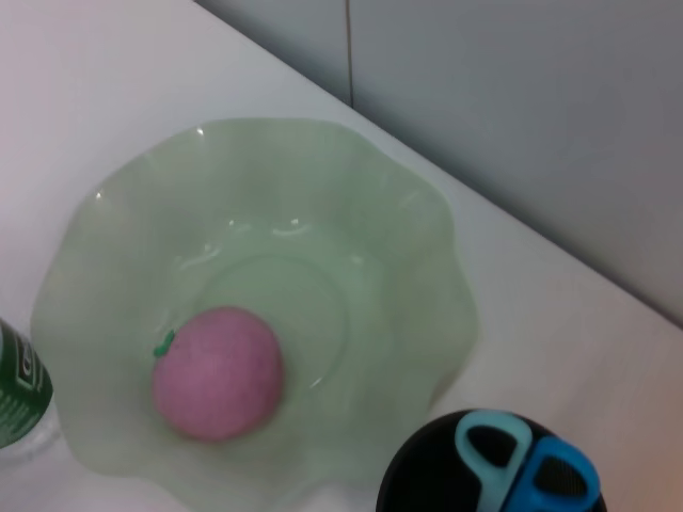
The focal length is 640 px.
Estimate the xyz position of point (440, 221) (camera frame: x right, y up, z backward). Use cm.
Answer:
(4.9, 1.9, -34.3)

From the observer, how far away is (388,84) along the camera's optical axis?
16.45 inches

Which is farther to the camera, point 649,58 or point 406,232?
point 406,232

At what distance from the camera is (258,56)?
0.468 meters

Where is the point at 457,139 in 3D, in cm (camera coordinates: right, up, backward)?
(6.8, 7.4, -40.6)

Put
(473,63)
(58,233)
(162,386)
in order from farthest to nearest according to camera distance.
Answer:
(58,233) > (473,63) > (162,386)

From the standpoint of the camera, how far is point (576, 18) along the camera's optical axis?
0.935ft

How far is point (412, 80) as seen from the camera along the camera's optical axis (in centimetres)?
39.7

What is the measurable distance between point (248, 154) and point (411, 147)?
0.127 metres

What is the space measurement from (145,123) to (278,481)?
25.6 cm

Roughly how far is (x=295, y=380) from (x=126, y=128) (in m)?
0.216

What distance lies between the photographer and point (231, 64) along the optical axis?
46.6 centimetres

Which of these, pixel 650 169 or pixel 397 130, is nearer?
pixel 650 169

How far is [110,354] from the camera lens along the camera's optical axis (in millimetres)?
342

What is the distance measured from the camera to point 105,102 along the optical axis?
0.454 m

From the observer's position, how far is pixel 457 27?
1.114ft

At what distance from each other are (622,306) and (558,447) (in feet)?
0.557

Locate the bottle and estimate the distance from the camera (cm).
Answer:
[16, 389], 29.9 cm
